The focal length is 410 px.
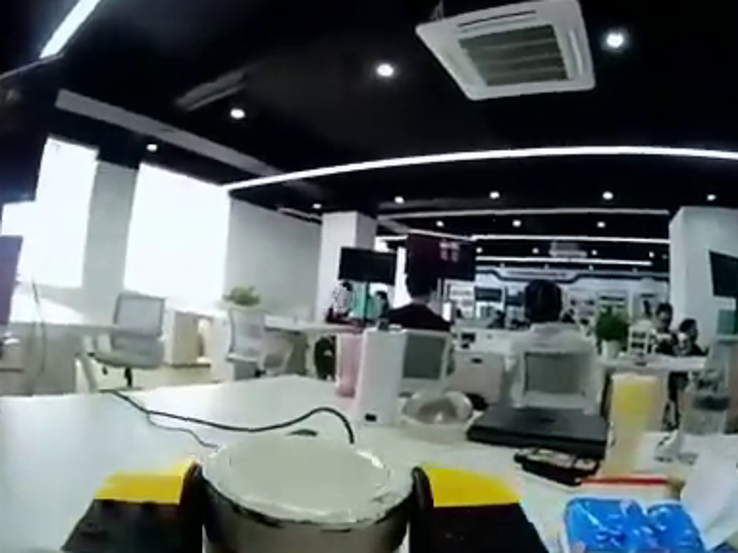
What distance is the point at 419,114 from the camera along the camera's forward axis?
148.69 inches

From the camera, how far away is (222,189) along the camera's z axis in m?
5.675

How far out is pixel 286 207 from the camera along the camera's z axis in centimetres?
634.1

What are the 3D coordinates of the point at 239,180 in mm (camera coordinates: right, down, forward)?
(-1802, -1389, 5467)

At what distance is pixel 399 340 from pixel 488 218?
534.5cm

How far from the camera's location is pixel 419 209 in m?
6.017

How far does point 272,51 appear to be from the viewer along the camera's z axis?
9.377ft

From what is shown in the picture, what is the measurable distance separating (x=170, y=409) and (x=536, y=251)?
5838mm

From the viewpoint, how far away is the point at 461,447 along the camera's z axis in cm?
74.8

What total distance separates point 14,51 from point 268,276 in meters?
4.599

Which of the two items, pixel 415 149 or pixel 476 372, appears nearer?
pixel 476 372

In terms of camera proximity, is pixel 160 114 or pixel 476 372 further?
pixel 160 114

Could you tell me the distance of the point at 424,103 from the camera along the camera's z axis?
355.1 centimetres

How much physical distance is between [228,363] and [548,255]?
4676 millimetres

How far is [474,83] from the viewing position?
2628 mm

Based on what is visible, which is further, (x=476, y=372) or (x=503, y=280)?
(x=503, y=280)

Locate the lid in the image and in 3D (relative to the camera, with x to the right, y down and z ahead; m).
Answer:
(305, 501), at (-0.013, 0.053, 0.084)

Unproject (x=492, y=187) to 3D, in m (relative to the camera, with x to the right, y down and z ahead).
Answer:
(1.736, -1.216, 5.391)
